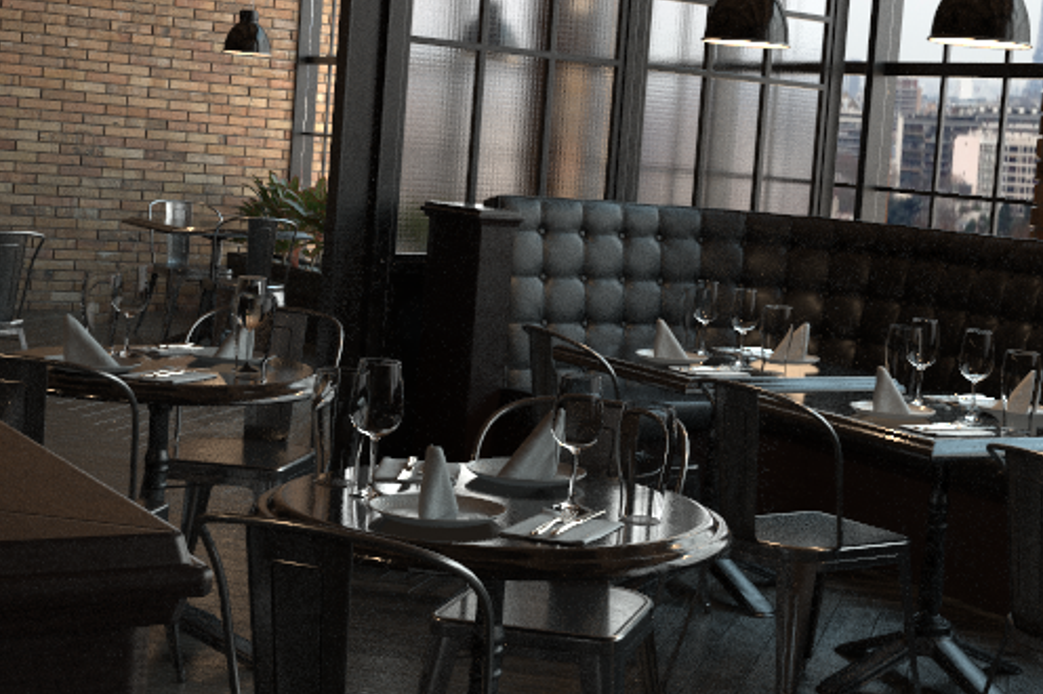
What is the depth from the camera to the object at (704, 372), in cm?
570.0
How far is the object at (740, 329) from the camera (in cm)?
594.2
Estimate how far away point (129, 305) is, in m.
4.884
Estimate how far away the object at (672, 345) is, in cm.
590.8
